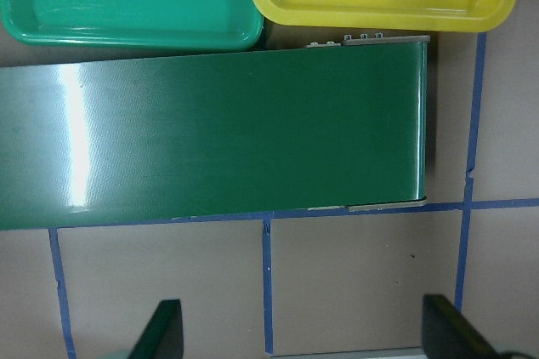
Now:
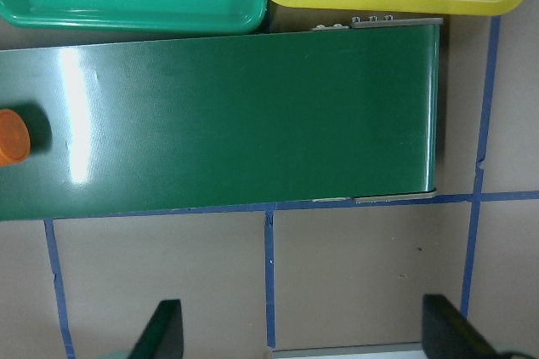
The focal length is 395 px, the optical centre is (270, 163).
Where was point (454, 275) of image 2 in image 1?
[447, 281]
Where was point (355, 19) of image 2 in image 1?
[347, 36]
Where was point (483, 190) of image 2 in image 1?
[473, 199]
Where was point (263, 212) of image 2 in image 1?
[260, 220]
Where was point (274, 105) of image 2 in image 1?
[270, 118]
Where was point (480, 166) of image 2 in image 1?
[470, 175]
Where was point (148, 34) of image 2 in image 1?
[150, 50]
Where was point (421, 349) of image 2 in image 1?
[418, 352]
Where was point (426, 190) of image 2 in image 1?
[417, 198]
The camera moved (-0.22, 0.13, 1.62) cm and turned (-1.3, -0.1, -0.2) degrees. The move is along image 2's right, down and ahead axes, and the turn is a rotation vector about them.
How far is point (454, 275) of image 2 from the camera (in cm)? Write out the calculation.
Match in image 1: (447, 281)
Lens distortion: small
Corrected for the turn = (447, 281) rotated by (1.3, 0.1, 0.2) degrees = (446, 272)
Disparity in x = 446 - 454 = -8 px, too small to triangulate
Estimated depth ≈ 47.4 cm
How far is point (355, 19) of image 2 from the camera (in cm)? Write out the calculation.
Match in image 1: (347, 36)
Lens distortion: small
Corrected for the turn = (347, 36) rotated by (1.3, 0.1, 0.2) degrees = (349, 26)
Disparity in y = 26 - 19 = 7 px, too small to triangulate
Estimated depth ≈ 33.9 cm
